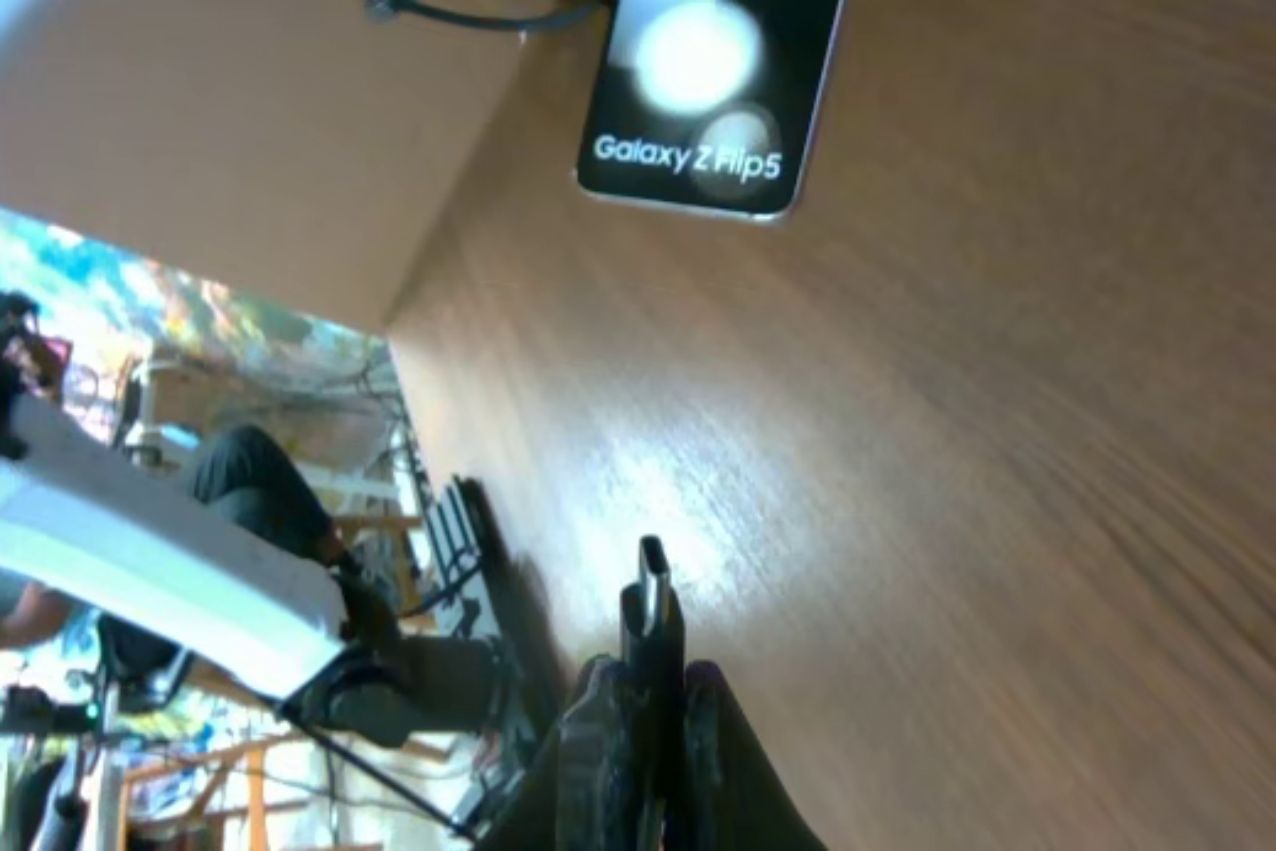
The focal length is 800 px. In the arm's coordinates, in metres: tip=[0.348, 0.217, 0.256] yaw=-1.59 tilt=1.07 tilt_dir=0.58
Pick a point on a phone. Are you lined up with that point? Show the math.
Phone: at (721, 28)
Spot straight below the gripper: (1240, 718)
Error right in the image ≈ -0.041 m
Error up in the image ≈ 0.184 m
Image right, in the arm's axes = (cos(yaw), sin(yaw)) = (cos(-1.59), sin(-1.59)) = (-0.019, -1.000)
Image up, in the arm's axes = (-sin(yaw), cos(yaw)) = (1.000, -0.019)
Move = error right · image right + error up · image up = -0.041 · (-0.019, -1.000) + 0.184 · (1.000, -0.019) = (0.185, 0.038) m
Target = tip + move = (0.348, 0.217) + (0.185, 0.038) = (0.533, 0.255) m
Distance to move = √(0.185² + 0.038²) = 0.189 m
Lined up (within 0.02 m)? 0.189 ≥ 0.02, so no
